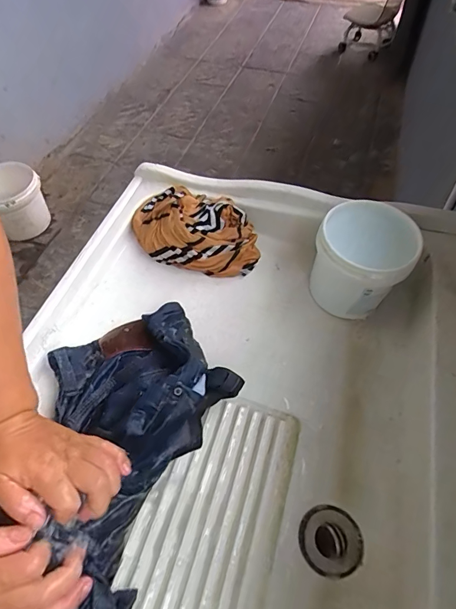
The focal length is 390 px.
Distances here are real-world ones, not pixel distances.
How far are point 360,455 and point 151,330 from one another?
0.29 m

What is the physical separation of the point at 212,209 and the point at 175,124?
5.916 ft

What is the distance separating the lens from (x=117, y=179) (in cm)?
191.4

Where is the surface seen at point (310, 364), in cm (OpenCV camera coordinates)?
(11.1, 8.1, 52.9)

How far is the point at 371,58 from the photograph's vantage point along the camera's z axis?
2348 mm

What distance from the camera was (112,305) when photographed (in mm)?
536

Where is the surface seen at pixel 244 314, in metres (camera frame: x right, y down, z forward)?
(0.023, 0.015, 0.561)

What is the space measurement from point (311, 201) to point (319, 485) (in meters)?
0.39

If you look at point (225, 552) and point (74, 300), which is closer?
point (225, 552)

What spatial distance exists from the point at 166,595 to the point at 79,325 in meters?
0.31

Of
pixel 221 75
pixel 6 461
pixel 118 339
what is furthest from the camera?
pixel 221 75

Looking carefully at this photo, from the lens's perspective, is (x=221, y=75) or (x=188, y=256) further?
(x=221, y=75)

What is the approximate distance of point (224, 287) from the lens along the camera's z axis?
0.58m

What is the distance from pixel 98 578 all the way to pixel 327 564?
0.754 ft

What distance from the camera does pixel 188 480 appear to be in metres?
0.43

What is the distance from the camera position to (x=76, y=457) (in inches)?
14.48

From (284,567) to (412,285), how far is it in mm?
389

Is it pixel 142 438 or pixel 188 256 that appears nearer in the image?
pixel 142 438

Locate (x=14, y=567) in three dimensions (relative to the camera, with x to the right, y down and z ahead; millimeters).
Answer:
(-170, 210, 311)

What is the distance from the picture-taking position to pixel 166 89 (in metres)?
2.44

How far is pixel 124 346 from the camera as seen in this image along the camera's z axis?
0.49 m

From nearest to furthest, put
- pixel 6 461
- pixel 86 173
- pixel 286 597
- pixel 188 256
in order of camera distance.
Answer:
pixel 6 461, pixel 286 597, pixel 188 256, pixel 86 173

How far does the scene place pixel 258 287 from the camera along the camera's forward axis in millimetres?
590
